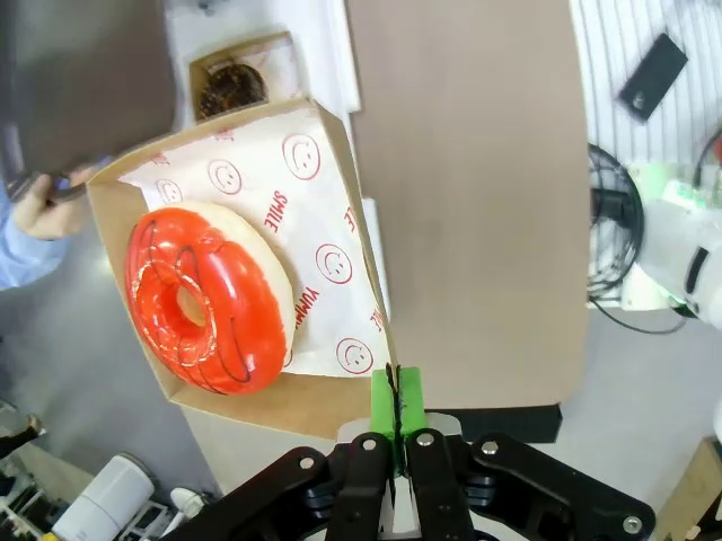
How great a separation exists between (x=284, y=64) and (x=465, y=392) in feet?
1.591

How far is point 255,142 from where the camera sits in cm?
14.5

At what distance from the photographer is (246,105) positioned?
0.432 metres

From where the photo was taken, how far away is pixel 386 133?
0.440 m

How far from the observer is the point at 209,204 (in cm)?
15.4

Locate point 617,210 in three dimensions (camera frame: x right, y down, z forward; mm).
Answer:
(371, -95, 503)

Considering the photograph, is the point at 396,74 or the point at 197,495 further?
the point at 197,495

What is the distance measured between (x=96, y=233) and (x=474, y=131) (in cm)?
197.1

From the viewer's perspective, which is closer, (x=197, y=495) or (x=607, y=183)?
(x=607, y=183)

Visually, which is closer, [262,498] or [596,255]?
[262,498]

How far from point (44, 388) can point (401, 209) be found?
138.61 inches

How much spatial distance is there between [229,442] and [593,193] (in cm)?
217.6

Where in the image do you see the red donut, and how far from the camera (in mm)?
[209,300], 147 mm

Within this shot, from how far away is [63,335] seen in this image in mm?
2172

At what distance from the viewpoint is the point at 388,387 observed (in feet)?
0.438

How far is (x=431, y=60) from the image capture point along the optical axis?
0.398 meters

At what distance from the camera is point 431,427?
113 millimetres

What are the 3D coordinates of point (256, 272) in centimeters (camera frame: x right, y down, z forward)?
(-3.8, -0.1, 14.5)
